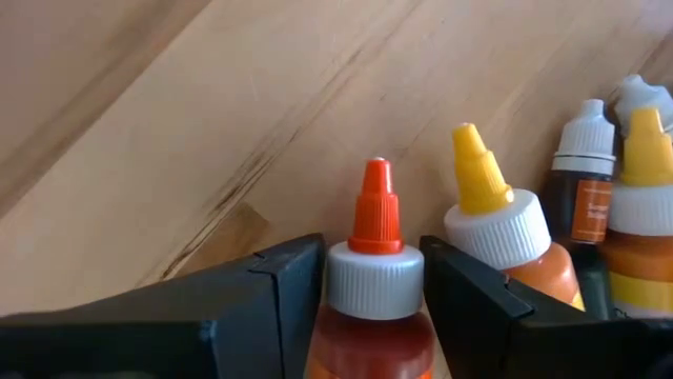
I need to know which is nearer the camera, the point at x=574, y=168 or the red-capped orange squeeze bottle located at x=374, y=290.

The red-capped orange squeeze bottle located at x=374, y=290 is closer to the camera.

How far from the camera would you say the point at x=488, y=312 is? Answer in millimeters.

66 millimeters or so.

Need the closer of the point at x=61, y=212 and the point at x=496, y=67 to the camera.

That's the point at x=61, y=212.

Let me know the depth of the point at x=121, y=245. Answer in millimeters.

I'd estimate 89 millimeters.

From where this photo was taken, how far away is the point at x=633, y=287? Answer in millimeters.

It's roughly 102 millimeters from the lens.

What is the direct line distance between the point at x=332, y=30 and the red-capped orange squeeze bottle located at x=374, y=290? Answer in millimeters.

I get 69 millimeters.

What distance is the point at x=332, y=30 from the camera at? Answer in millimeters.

That's 93 millimeters.

